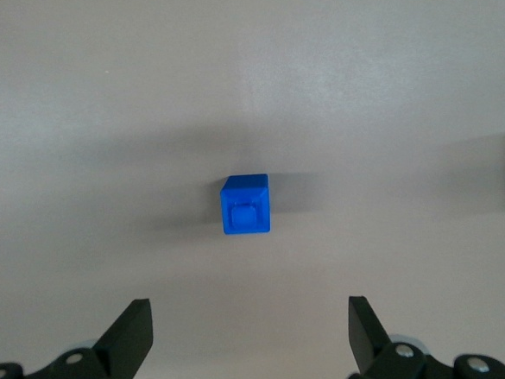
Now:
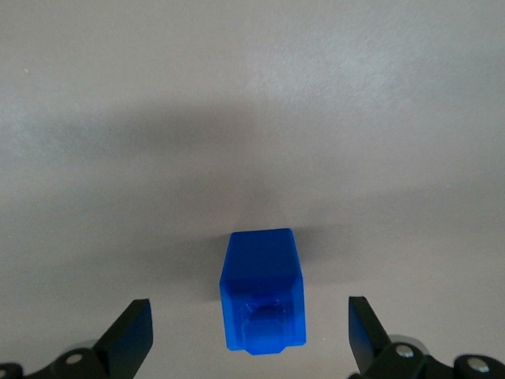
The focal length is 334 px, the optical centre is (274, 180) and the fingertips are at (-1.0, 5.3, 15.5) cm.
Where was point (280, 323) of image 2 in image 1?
[254, 210]
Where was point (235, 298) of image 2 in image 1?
[228, 198]
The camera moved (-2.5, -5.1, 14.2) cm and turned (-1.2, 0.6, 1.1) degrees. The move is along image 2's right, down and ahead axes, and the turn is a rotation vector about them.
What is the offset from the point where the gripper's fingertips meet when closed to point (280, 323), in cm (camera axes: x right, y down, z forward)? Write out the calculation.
Same point in image 1: (254, 210)
Lens distortion: small
With the camera's turn undone = (254, 210) rotated by (1.2, -0.6, -1.1) degrees = (251, 203)
Disparity in y = 203 − 323 = -120 px
Pixels from centre = 203 − 180 = 23 px
Depth = (focal length × move down − pixels from centre × move ahead) ÷ disparity = (334 × (-5.1) − 23 × 14.2) ÷ (-120) = (-1703.4 − 326.6) ÷ (-120) = -2030 ÷ (-120) = 16.9 cm
Right of the camera = (x − centre x) × depth ÷ focal length = (280 − 274) × 16.9 ÷ 334 = 0.3 cm
Down from the camera = (y − centre y) × depth ÷ focal length = (323 − 180) × 16.9 ÷ 334 = 7.2 cm
Offset = (right, down, depth) − fingertips = (0.3, 7.2, 16.9) − (-1.0, 5.3, 15.5) = (1.3, 1.9, 1.4) cm
Would the fingertips close on that exact spot? no
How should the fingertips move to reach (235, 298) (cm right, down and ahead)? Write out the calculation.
Same point in image 1: (228, 198)
Lens distortion: small
With the camera's turn undone = (228, 198) rotated by (1.2, -0.6, -1.1) degrees = (225, 192)
Disparity in y = 192 − 298 = -106 px
Pixels from centre = 192 − 180 = 12 px
Depth = (focal length × move down − pixels from centre × move ahead) ÷ disparity = (334 × (-5.1) − 12 × 14.2) ÷ (-106) = (-1703.4 − 170.4) ÷ (-106) = -1873.8 ÷ (-106) = 17.7 cm
Right of the camera = (x − centre x) × depth ÷ focal length = (235 − 274) × 17.7 ÷ 334 = -2.1 cm
Down from the camera = (y − centre y) × depth ÷ focal length = (298 − 180) × 17.7 ÷ 334 = 6.3 cm
Offset = (right, down, depth) − fingertips = (-2.1, 6.3, 17.7) − (-1.0, 5.3, 15.5) = (-1.1, 1.0, 2.2) cm
Would the fingertips close on that exact spot? no
